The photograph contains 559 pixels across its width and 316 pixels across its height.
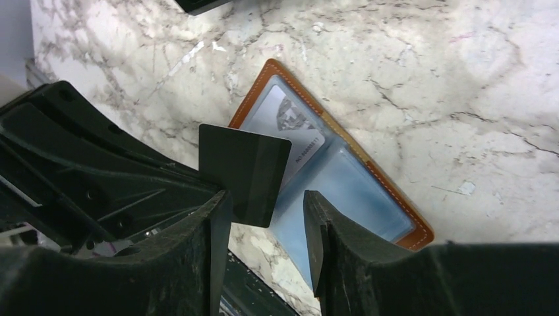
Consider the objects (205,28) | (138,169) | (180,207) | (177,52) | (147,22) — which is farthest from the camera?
(147,22)

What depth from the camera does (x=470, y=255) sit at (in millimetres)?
33

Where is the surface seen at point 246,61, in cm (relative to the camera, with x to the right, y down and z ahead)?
(-2.8, -7.8, 22.6)

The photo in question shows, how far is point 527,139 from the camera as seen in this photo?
0.133m

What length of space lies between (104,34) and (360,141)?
0.357 m

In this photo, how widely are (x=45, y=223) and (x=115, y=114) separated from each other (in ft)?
0.800

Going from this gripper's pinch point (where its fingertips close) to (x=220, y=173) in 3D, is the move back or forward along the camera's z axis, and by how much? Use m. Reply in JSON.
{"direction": "forward", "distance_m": 0.034}

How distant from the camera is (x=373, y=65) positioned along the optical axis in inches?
6.63

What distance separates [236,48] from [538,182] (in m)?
0.210

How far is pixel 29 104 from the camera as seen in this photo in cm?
15.1

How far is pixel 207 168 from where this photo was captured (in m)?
0.182

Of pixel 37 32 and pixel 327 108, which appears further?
pixel 37 32

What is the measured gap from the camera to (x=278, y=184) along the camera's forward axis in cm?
18.3

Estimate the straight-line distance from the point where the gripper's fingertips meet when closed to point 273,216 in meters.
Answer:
0.078

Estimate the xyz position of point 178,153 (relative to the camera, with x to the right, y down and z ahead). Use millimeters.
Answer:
(-111, -7, 306)

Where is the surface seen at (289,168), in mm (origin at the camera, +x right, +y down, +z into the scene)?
(5, 6, 204)

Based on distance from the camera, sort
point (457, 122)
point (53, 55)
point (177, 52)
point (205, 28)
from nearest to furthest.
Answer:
point (457, 122), point (205, 28), point (177, 52), point (53, 55)

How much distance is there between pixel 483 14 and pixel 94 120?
0.222 m

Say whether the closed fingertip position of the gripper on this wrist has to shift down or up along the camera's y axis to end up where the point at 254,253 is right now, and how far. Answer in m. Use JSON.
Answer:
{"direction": "down", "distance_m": 0.067}

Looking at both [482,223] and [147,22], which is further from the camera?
[147,22]

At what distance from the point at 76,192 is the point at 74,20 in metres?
0.361

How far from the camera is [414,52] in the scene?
6.06 inches

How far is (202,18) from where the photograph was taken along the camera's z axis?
247mm

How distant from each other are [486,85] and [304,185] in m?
0.118

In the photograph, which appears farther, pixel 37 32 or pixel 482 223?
pixel 37 32

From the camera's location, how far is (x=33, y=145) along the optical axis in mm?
145

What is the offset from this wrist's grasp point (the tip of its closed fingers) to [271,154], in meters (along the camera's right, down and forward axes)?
(0.001, -0.022, 0.020)
